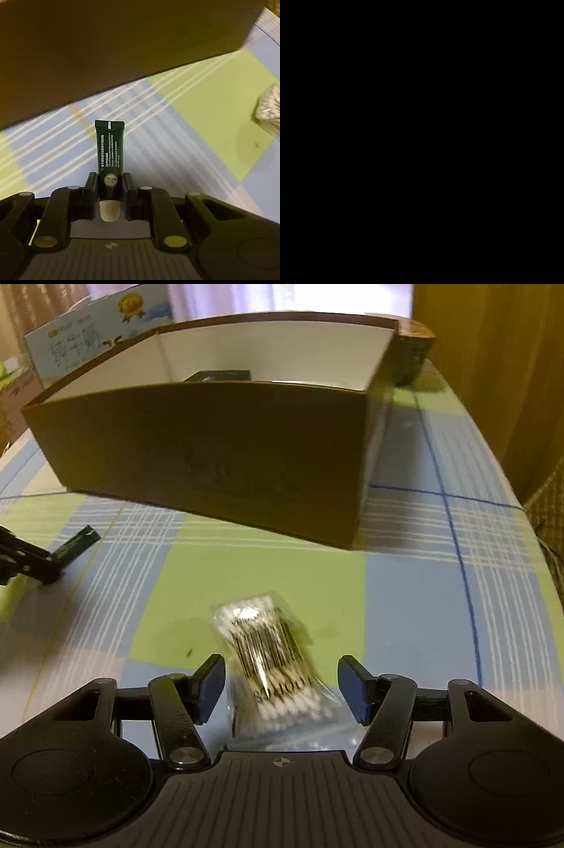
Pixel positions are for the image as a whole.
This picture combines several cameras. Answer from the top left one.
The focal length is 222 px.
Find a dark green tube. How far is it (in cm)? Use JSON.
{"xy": [109, 148], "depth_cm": 15.1}
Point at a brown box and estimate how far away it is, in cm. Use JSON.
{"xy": [85, 36], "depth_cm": 13.1}
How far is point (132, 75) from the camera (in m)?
0.20
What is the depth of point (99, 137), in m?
0.15
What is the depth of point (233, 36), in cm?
19.7
